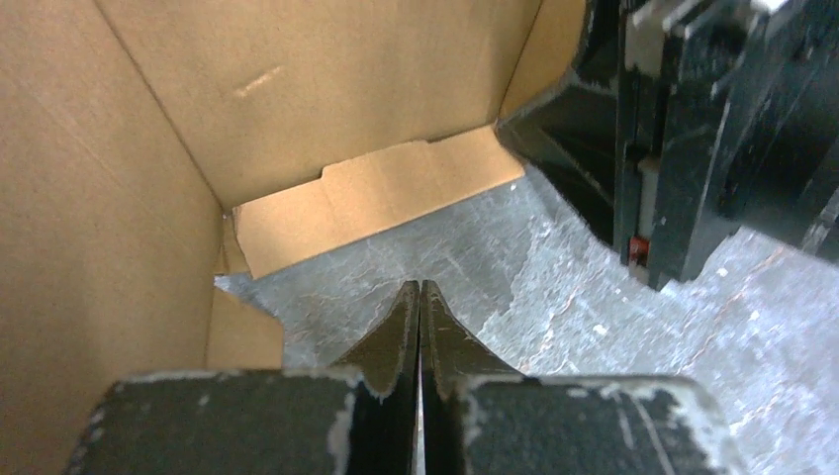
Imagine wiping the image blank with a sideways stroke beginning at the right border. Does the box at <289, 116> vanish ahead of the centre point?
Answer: No
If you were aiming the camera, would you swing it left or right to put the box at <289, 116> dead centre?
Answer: Left
